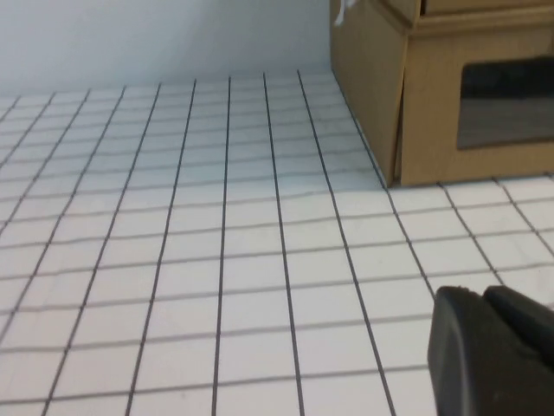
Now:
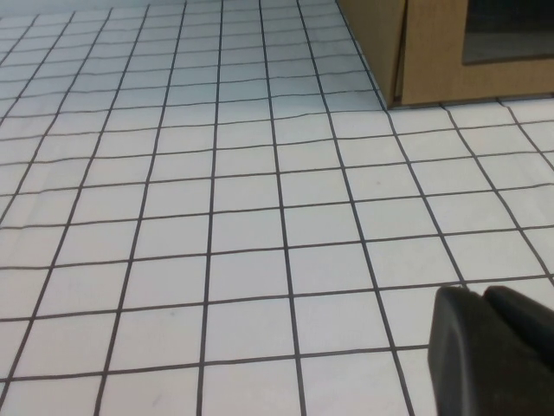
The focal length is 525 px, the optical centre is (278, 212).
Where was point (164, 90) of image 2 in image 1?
[175, 169]
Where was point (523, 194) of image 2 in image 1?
[520, 275]
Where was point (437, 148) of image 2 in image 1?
[436, 228]
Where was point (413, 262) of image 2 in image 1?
[416, 345]
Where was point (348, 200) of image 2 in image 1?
[352, 281]
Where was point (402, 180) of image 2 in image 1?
[404, 260]
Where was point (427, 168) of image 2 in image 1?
[426, 248]
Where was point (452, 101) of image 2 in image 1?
[449, 181]
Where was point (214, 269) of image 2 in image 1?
[223, 352]
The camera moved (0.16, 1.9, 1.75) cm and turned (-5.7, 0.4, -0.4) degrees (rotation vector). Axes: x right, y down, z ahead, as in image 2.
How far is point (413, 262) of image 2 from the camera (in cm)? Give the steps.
Match in image 1: (416, 345)
Lens distortion: small
With the camera's turn undone = (416, 345) rotated by (5.7, -0.4, 0.4) degrees = (409, 291)
Parallax in y = 291 - 262 = 29 px
Pixels from centre = 291 - 212 = 79 px
Depth = (focal length · move down - pixels from centre · move ahead) / parallax = (525 · 1.9 - 79 · 1.75) / 29 = (997.5 - 138.25) / 29 = 859.25 / 29 = 29.6 cm
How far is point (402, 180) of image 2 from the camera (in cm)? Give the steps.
Match in image 1: (404, 260)
Lens distortion: small
With the camera's turn undone = (404, 260) rotated by (5.7, -0.4, 0.4) degrees = (399, 208)
Parallax in y = 208 - 180 = 28 px
Pixels from centre = 208 - 212 = -4 px
Depth = (focal length · move down - pixels from centre · move ahead) / parallax = (525 · 1.9 - (-4) · 1.75) / 28 = (997.5 - (-7)) / 28 = 1004.5 / 28 = 35.9 cm
